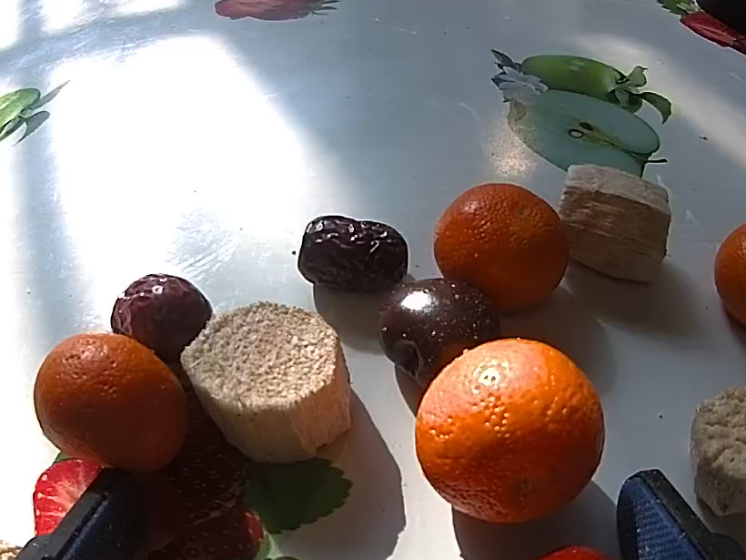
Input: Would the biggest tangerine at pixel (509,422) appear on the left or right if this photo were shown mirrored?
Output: left
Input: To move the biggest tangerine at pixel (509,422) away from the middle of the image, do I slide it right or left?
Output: right
